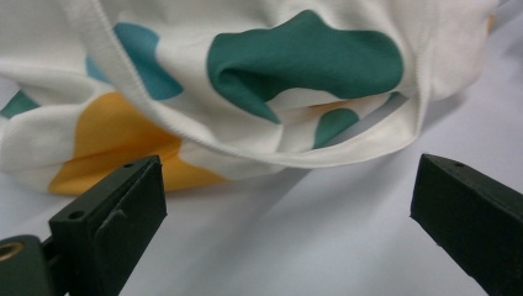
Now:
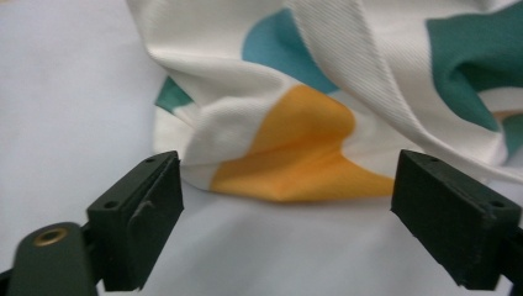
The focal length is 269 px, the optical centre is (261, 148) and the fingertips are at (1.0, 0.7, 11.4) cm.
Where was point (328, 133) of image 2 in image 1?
[160, 133]
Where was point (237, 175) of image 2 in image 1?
[77, 176]
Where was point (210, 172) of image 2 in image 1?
[50, 175]
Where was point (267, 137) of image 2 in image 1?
[91, 140]
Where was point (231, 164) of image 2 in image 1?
[70, 166]
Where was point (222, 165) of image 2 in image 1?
[63, 168]
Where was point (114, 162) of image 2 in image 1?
out of view
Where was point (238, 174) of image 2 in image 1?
[78, 175]
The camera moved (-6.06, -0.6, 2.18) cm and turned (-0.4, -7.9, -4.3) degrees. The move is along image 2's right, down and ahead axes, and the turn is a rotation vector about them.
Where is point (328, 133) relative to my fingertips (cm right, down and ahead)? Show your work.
Same point in image 1: (160, 133)
Lens distortion: small
Without the rotation = (160, 133) rotated by (0.4, 7.9, 4.3) degrees = (202, 126)
Disparity in x = 202 - 328 = -126 px
Pixels from centre = 202 - 261 = -59 px
Depth = (focal length · move right - pixels from centre · move ahead) / disparity = (269 · (-6.06) - (-59) · 2.18) / (-126) = (-1630.14 - (-128.62)) / (-126) = -1501.52 / (-126) = 11.9 cm
Right of the camera = (x - centre x) · depth / focal length = (328 - 261) · 11.9 / 269 = 3.0 cm
Down from the camera = (y - centre y) · depth / focal length = (133 - 148) · 11.9 / 269 = -0.7 cm
From the fingertips = (right, down, depth) - fingertips = (3.0, -0.7, 11.9) - (1.0, 0.7, 11.4) = (2.0, -1.4, 0.5) cm
Between the fingers? maybe
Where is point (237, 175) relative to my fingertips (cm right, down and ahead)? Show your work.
Same point in image 1: (77, 176)
Lens distortion: small
Without the rotation = (77, 176) rotated by (0.4, 7.9, 4.3) degrees = (126, 161)
Disparity in x = 126 - 237 = -111 px
Pixels from centre = 126 - 261 = -135 px
Depth = (focal length · move right - pixels from centre · move ahead) / disparity = (269 · (-6.06) - (-135) · 2.18) / (-111) = (-1630.14 - (-294.3)) / (-111) = -1335.84 / (-111) = 12.0 cm
Right of the camera = (x - centre x) · depth / focal length = (237 - 261) · 12.0 / 269 = -1.1 cm
Down from the camera = (y - centre y) · depth / focal length = (175 - 148) · 12.0 / 269 = 1.2 cm
From the fingertips = (right, down, depth) - fingertips = (-1.1, 1.2, 12.0) - (1.0, 0.7, 11.4) = (-2.1, 0.5, 0.6) cm
Between the fingers? maybe
